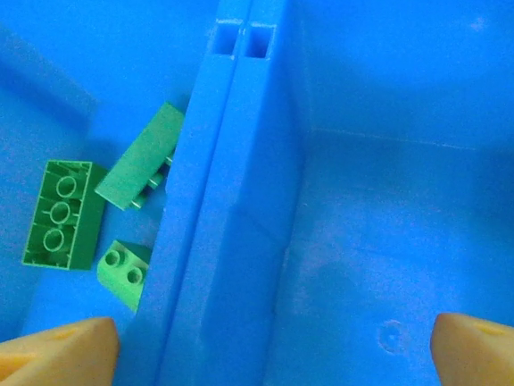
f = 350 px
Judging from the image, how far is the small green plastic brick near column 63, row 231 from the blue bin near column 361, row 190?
174 mm.
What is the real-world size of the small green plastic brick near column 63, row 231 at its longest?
63 mm.
